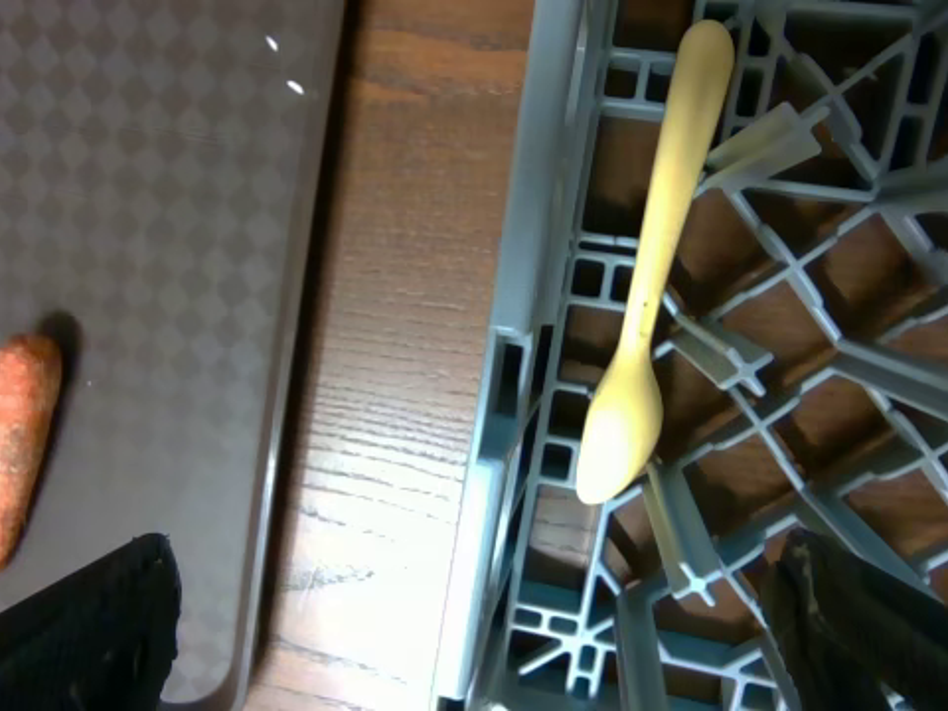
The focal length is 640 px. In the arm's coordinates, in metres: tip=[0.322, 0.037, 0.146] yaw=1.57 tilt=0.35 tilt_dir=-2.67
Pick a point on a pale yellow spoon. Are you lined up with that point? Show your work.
Pale yellow spoon: pixel (625, 407)
Where the gripper would land: (504, 472)
Gap right in the picture: about 0.033 m
Gap up in the picture: about 0.003 m
Picture right, in the arm's axes = (cos(yaw), sin(yaw)) = (cos(1.57), sin(1.57)) = (0.001, 1.000)
Picture up, in the arm's axes = (-sin(yaw), cos(yaw)) = (-1.000, 0.001)
Move = gap right * picture right + gap up * picture up = 0.033 * (0.001, 1.000) + 0.003 * (-1.000, 0.001) = (-0.003, 0.033) m
Target = tip + move = (0.322, 0.037) + (-0.003, 0.033) = (0.319, 0.070) m
Distance to move = sqrt((-0.003)^2 + 0.033^2) = 0.033 m
Lined up (within 0.02 m)? 0.033 >= 0.02, so no
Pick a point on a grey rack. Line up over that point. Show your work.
Grey rack: pixel (555, 642)
Where the gripper would land: (504, 472)
Gap right in the picture: about 0.012 m
Gap up in the picture: about -0.094 m
Picture right, in the arm's axes = (cos(yaw), sin(yaw)) = (cos(1.57), sin(1.57)) = (0.001, 1.000)
Picture up, in the arm's axes = (-sin(yaw), cos(yaw)) = (-1.000, 0.001)
Move = gap right * picture right + gap up * picture up = 0.012 * (0.001, 1.000) + (-0.094) * (-1.000, 0.001) = (0.094, 0.012) m
Target = tip + move = (0.322, 0.037) + (0.094, 0.012) = (0.416, 0.049) m
Distance to move = sqrt(0.094^2 + 0.012^2) = 0.095 m
Lined up before the move (within 0.02 m)? 0.095 >= 0.02, so no
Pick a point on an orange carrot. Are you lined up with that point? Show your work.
Orange carrot: pixel (24, 372)
Where the gripper would land: (504, 472)
Gap right in the picture: about -0.202 m
Gap up in the picture: about 0.007 m
Picture right, in the arm's axes = (cos(yaw), sin(yaw)) = (cos(1.57), sin(1.57)) = (0.001, 1.000)
Picture up, in the arm's axes = (-sin(yaw), cos(yaw)) = (-1.000, 0.001)
Move = gap right * picture right + gap up * picture up = -0.202 * (0.001, 1.000) + 0.007 * (-1.000, 0.001) = (-0.007, -0.202) m
Target = tip + move = (0.322, 0.037) + (-0.007, -0.202) = (0.315, -0.165) m
Distance to move = sqrt((-0.007)^2 + (-0.202)^2) = 0.202 m
Lined up (within 0.02 m)? 0.202 >= 0.02, so no
